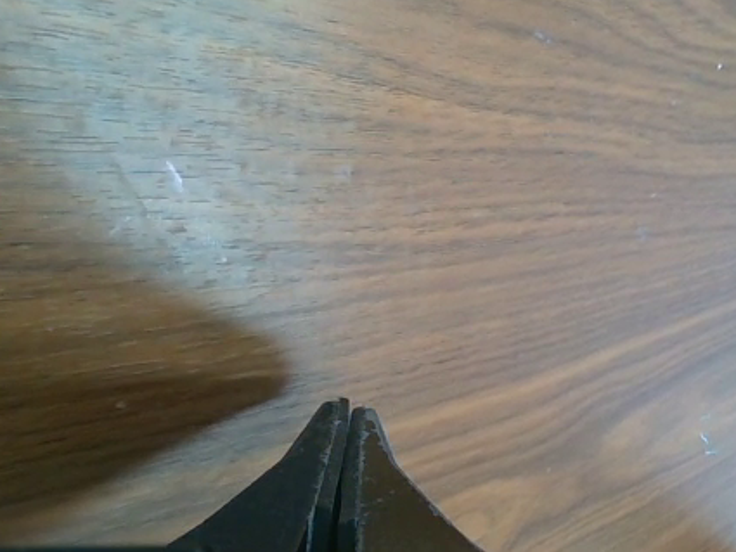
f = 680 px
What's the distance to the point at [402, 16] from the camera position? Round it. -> 14 cm.
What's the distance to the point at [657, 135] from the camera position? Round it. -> 22 cm.
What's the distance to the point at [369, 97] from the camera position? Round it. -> 15 cm.
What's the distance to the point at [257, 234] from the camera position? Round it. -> 14 cm.
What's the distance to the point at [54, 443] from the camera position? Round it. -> 13 cm.
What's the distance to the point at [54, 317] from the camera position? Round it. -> 12 cm.
